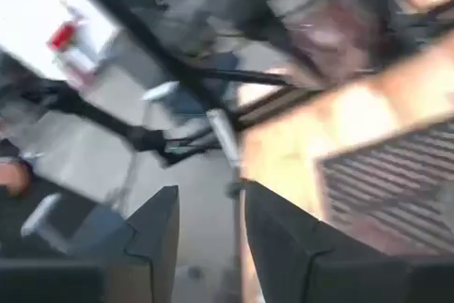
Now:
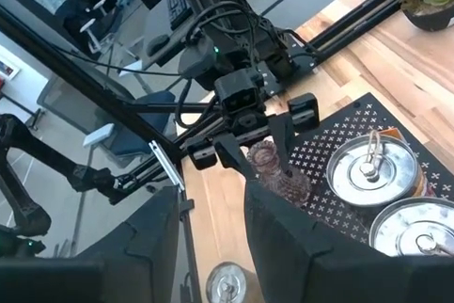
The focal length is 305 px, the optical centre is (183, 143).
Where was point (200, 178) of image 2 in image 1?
[259, 156]
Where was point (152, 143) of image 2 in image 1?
[211, 112]
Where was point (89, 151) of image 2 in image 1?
[146, 107]
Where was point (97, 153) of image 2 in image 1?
[154, 109]
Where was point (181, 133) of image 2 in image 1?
[244, 103]
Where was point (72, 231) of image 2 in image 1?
[123, 182]
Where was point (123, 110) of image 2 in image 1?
[184, 74]
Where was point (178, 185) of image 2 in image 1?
[233, 160]
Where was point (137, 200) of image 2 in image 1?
[188, 161]
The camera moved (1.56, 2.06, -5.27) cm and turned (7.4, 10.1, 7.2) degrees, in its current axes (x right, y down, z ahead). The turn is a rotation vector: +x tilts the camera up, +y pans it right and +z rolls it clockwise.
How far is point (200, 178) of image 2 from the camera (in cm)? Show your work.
Match in image 1: (259, 156)
Lens distortion: small
With the camera's turn undone = (259, 156) rotated by (-7.4, -10.1, -7.2) degrees = (208, 189)
Parallax in y = 189 - 178 = 11 px
Pixels from centre = 189 - 143 = 46 px
Depth = (focal length · move down - pixels from centre · move ahead) / parallax = (305 · 2.06 - 46 · (-5.27)) / 11 = (628.3 - (-242.42)) / 11 = 870.72 / 11 = 79.2 cm
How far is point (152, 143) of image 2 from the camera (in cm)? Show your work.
Match in image 1: (211, 112)
Lens distortion: small
With the camera's turn undone = (211, 112) rotated by (-7.4, -10.1, -7.2) degrees = (156, 152)
Parallax in y = 152 - 143 = 9 px, too small to triangulate
Depth by eye ≈ 83.0 cm
